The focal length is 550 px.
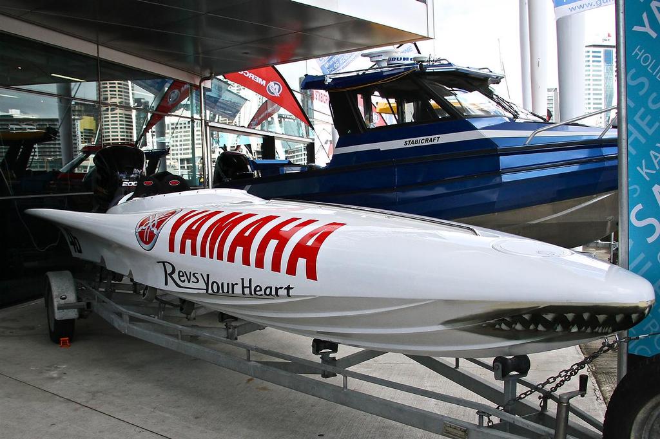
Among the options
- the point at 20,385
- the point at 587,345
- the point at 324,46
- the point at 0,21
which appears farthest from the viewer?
the point at 324,46

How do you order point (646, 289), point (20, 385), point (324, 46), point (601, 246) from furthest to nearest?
point (601, 246)
point (324, 46)
point (20, 385)
point (646, 289)

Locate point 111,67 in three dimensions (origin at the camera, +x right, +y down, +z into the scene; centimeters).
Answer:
(-297, -206, 749)

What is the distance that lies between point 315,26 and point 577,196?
3.58 meters

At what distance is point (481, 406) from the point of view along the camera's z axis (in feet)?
7.25

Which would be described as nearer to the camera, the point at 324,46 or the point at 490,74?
the point at 490,74

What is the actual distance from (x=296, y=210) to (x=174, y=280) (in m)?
0.83

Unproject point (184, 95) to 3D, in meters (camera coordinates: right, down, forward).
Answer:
(-2.42, -2.06, 9.17)

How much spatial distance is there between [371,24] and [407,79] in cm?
112

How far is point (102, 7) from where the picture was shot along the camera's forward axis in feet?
19.1

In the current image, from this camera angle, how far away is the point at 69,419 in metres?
3.05

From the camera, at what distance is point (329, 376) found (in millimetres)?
2736

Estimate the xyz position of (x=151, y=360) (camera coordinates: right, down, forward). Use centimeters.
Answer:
(-132, 104, 408)

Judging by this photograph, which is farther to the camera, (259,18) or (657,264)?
(259,18)

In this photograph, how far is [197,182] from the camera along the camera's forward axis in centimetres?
983

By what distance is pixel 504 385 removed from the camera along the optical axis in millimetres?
2367

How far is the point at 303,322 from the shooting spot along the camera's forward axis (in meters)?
2.70

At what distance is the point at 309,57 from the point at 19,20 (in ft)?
12.3

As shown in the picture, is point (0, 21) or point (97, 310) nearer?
point (97, 310)

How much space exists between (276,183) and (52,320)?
107 inches

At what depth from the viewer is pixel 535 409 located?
2.31 meters

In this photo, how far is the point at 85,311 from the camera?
167 inches

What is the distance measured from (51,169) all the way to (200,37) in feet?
7.98
